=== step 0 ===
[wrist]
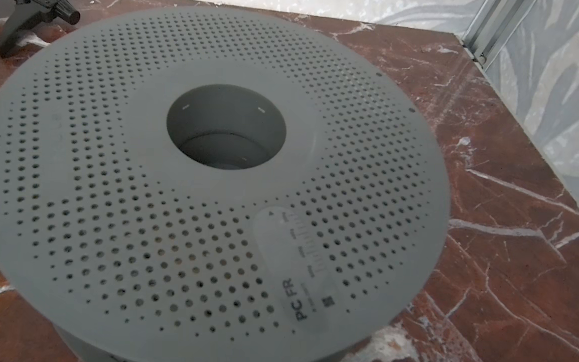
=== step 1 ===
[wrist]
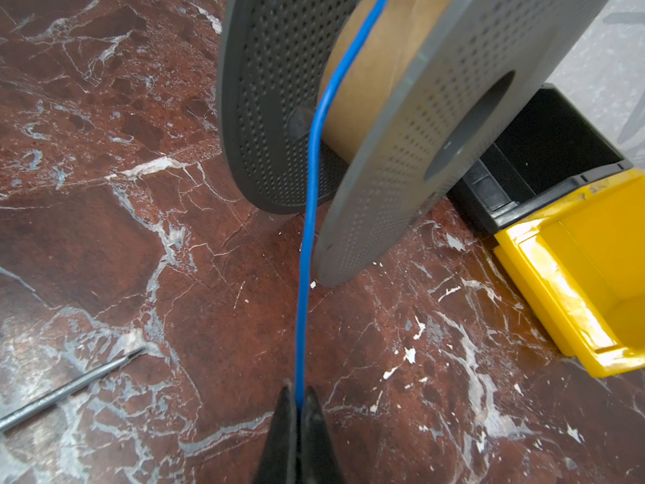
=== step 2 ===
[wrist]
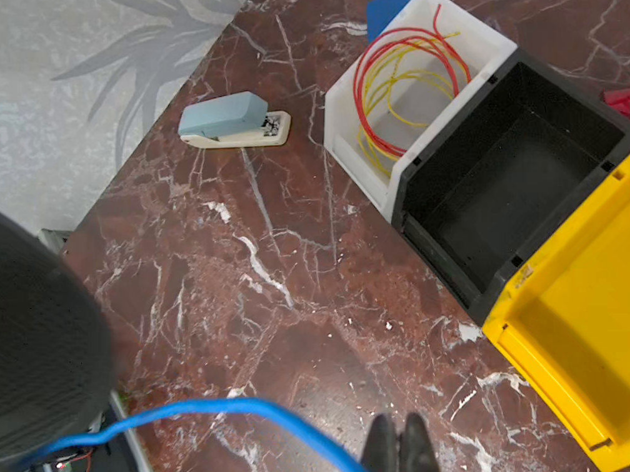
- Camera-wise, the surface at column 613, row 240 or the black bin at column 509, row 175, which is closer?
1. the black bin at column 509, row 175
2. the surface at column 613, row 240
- 2
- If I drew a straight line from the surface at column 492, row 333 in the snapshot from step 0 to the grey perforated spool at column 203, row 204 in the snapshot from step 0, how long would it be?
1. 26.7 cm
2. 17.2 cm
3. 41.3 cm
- 2
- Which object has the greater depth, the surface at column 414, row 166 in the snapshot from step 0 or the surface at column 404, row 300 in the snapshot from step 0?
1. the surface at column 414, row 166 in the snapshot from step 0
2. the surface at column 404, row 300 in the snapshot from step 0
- 1
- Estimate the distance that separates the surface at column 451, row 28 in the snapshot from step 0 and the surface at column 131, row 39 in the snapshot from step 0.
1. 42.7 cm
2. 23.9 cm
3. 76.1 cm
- 1
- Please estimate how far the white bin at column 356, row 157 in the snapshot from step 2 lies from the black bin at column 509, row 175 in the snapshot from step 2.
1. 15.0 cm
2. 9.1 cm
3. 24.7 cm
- 1
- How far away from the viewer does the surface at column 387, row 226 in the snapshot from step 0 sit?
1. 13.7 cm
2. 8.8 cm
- 1
